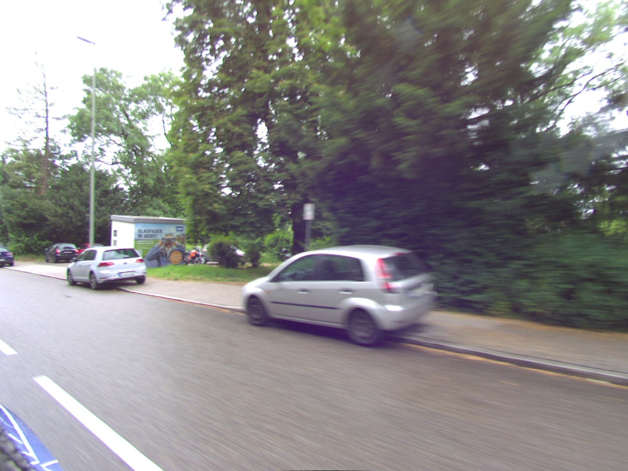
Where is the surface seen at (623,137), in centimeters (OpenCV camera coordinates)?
(502, -156, 618)

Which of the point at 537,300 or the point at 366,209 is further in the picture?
the point at 366,209

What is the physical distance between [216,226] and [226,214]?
24.7 inches

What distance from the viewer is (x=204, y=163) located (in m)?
16.3

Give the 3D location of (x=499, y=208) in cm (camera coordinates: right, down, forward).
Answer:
(347, -49, 721)

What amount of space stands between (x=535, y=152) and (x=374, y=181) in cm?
320

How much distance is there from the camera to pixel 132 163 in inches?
1681

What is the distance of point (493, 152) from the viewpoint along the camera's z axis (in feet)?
23.8

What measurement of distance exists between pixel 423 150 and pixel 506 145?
59.8 inches

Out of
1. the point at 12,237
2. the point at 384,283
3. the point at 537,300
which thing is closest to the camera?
the point at 384,283

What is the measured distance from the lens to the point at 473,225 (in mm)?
7612

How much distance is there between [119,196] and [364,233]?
33775mm

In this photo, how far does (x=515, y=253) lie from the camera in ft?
23.6

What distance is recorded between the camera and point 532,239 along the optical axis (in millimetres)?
7164

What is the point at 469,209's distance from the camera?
756 centimetres

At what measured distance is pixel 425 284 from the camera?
614 cm

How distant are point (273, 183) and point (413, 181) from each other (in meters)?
9.22

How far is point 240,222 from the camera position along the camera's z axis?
1655cm

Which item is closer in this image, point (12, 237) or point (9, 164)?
point (12, 237)

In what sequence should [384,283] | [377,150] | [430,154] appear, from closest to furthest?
1. [384,283]
2. [430,154]
3. [377,150]

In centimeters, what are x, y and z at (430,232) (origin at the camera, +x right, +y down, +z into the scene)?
(246, -7, 815)

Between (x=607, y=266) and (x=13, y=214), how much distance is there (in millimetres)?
46604
